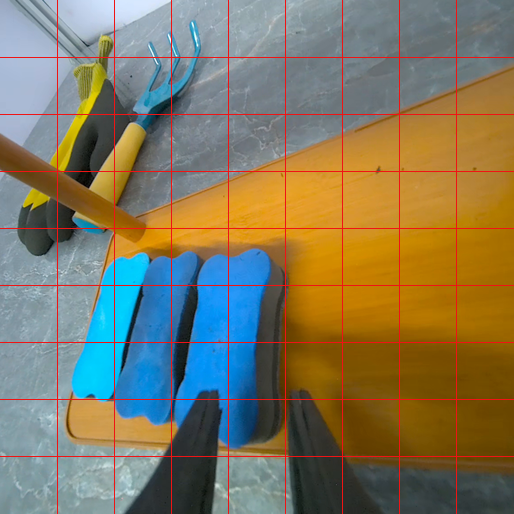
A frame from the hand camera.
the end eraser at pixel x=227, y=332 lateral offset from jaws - 0.9 cm to the left
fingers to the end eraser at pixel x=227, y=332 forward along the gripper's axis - 2.6 cm
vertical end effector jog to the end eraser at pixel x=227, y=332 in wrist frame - 0.6 cm up
